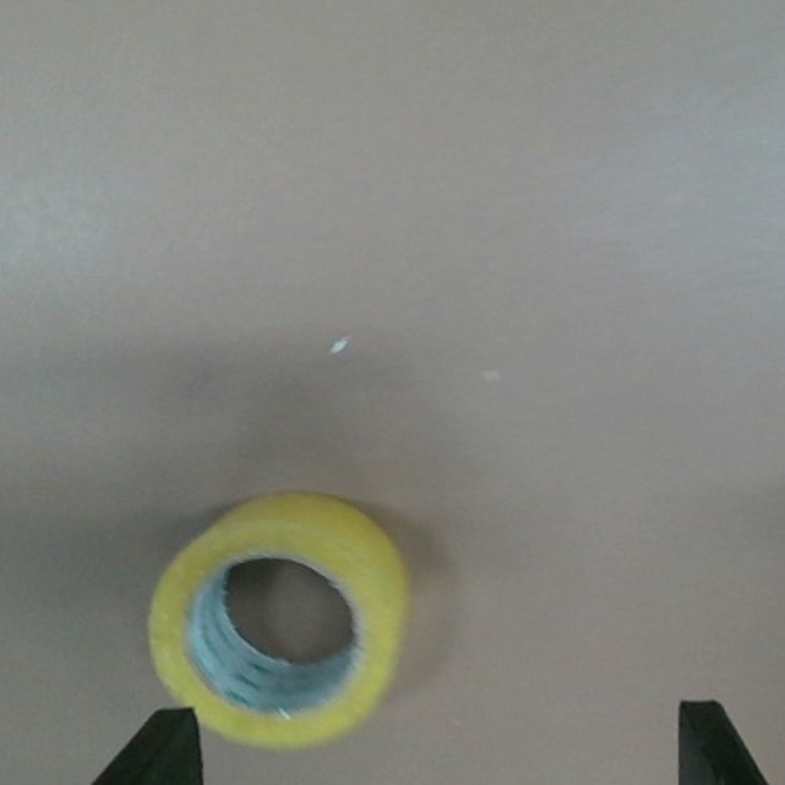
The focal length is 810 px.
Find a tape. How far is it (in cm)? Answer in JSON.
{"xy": [254, 698], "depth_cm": 37.0}
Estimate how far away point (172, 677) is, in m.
0.35
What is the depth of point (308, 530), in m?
0.35
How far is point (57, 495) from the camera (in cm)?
39.0
